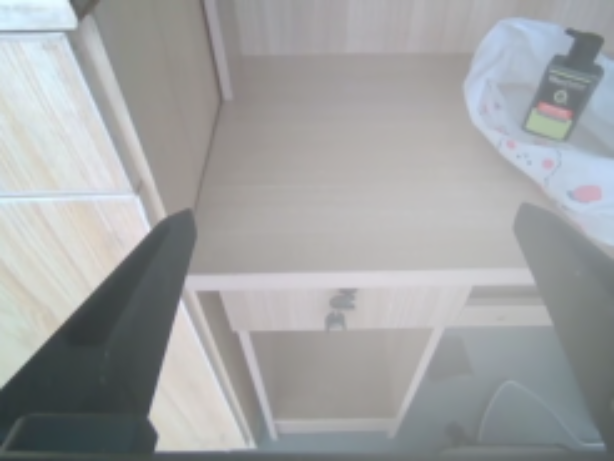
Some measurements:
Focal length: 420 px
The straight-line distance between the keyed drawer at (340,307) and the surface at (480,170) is 25 cm.
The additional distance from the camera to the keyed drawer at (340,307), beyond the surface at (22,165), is 15 cm.
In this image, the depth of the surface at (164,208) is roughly 39 cm.
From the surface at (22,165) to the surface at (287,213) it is 26 cm.
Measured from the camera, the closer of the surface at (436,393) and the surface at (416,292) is the surface at (416,292).
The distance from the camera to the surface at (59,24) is 25 cm.
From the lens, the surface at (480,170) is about 53 cm away.
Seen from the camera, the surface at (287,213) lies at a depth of 49 cm.
